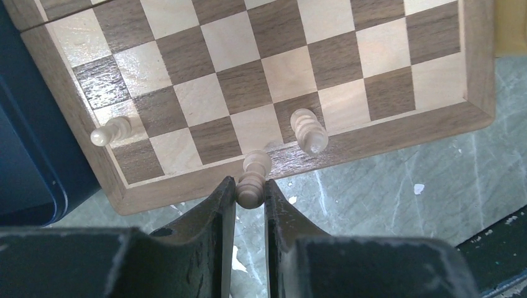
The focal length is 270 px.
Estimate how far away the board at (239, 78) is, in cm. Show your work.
Real size ≈ 28.4 cm
Endpoints: (67, 120), (491, 17)
Size in the image = √((491 − 67)² + (120 − 17)²) = 436 px
Depth = focal length × real size ÷ size in the image = 270 × 28.4 ÷ 436 = 17.6 cm
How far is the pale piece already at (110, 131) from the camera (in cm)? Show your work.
Real size ≈ 2.8 cm
Endpoints: (91, 138), (130, 124)
Size in the image = √((130 − 91)² + (138 − 124)²) = 41 px
Depth = focal length × real size ÷ size in the image = 270 × 2.8 ÷ 41 = 18.4 cm
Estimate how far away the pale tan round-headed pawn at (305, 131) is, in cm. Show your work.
Real size ≈ 1.5 cm
Endpoints: (295, 136), (321, 126)
Size in the image = √((321 − 295)² + (136 − 126)²) = 28 px
Depth = focal length × real size ÷ size in the image = 270 × 1.5 ÷ 28 = 14.5 cm
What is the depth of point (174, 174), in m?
0.201
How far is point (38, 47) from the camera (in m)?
0.173
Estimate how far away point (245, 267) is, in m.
0.257
